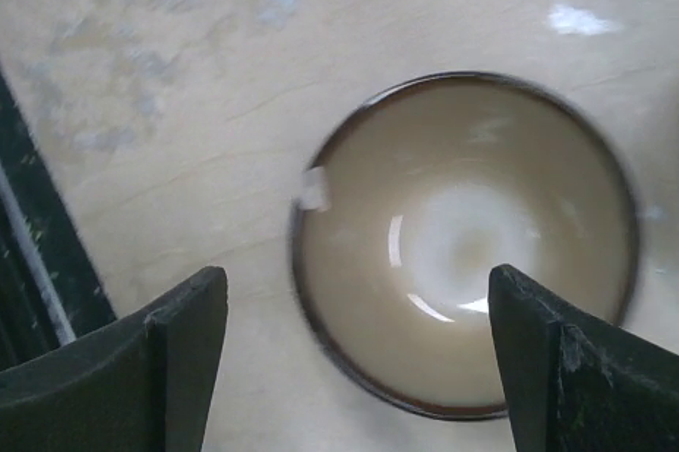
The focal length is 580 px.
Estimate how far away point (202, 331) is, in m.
0.126
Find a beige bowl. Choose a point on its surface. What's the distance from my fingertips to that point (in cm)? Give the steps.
Where the fingertips would meet: at (356, 278), depth ~ 15.0 cm
Beige bowl: at (460, 173), depth ~ 22.8 cm
Forward = object depth - fingertip depth = 22.8 - 15.0 = 7.8 cm
Right of the fingertips ~ 4.1 cm
Down from the fingertips ~ -3.3 cm
Distance = sqrt(forward**2 + right**2 + down**2) = sqrt(7.8**2 + 4.1**2 + (-3.3)**2) = 9.4 cm
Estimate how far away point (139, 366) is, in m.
0.091
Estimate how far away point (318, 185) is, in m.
0.200
